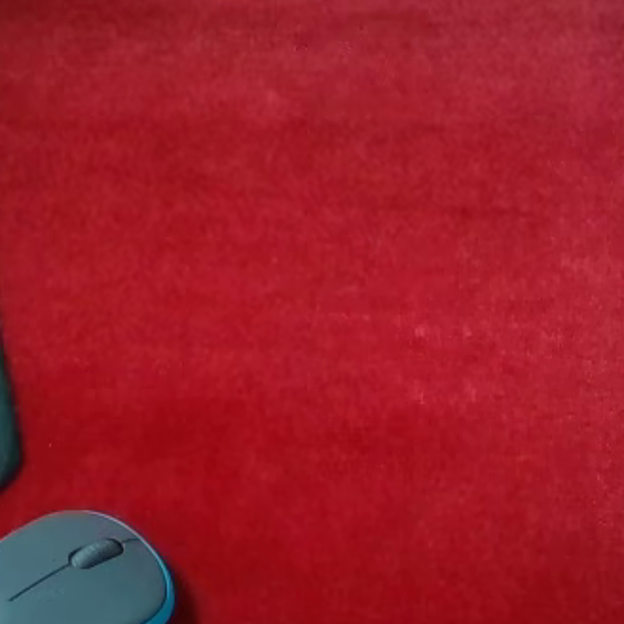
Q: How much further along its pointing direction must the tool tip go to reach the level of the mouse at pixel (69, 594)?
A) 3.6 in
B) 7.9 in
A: B
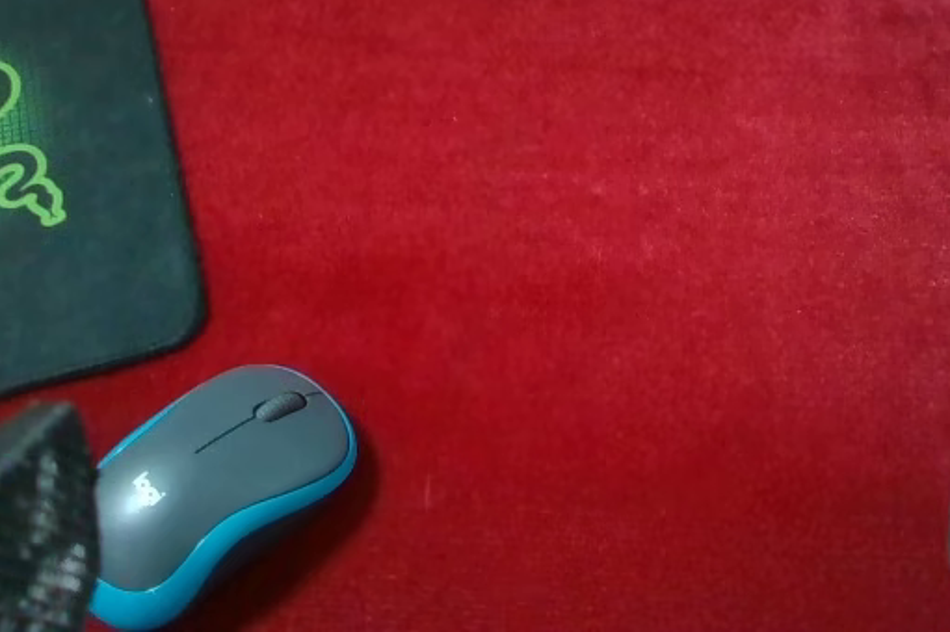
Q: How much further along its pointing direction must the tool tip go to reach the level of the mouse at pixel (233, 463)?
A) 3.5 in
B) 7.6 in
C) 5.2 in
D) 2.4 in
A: B
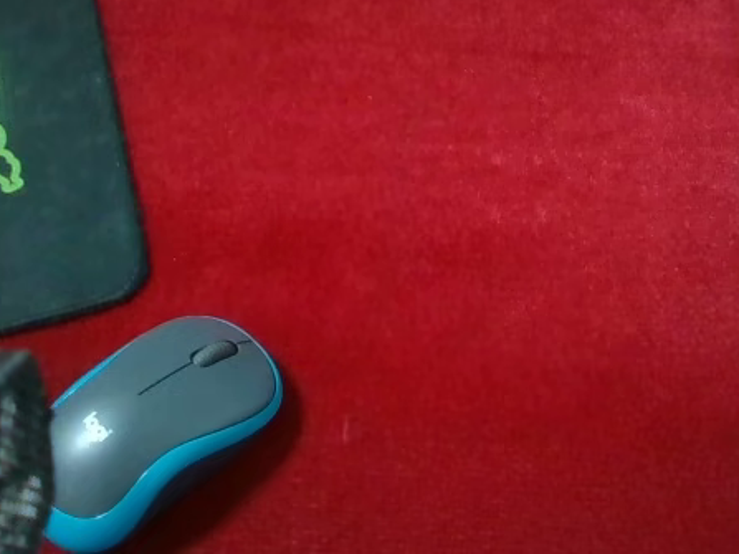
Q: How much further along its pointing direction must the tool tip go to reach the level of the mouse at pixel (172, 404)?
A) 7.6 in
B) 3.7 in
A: A
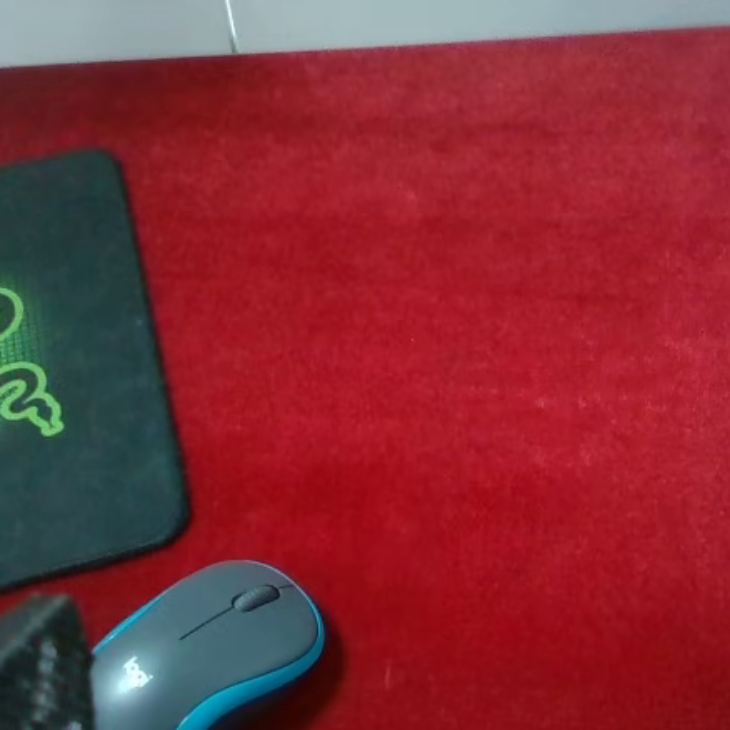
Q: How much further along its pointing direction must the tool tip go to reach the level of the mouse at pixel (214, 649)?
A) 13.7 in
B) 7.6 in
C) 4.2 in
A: B
